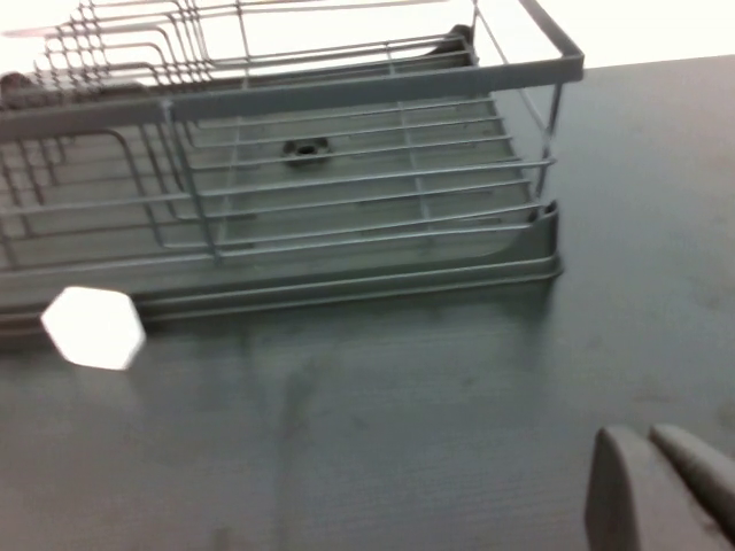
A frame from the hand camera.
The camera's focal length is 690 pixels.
Operator: Depth reading at the bare table near (402, 436)? No need to be exact. Say it as you would aloud.
Robot: thirteen inches
Operator: I'd like to know the distance between point (492, 209) and point (370, 117). No need to be exact. Say it as you would aloud.
Robot: six inches
Operator: Please report the distance between the lens and point (370, 117). No need to be exact. Say it as you would aloud.
Robot: twenty-two inches
Operator: Quick one: how much further out is point (236, 268) than point (33, 512)? No need to be exact. Say it as you would aloud.
Robot: four inches
Operator: Could you estimate how far point (492, 209) is from the camera? No need to be exact. Say it as you would aloud.
Robot: eighteen inches
Operator: point (190, 52) vs point (111, 532), which is further away
Robot: point (190, 52)
Operator: Report the depth value at point (434, 420). No need to be exact. Say it as you would aloud.
Robot: fourteen inches
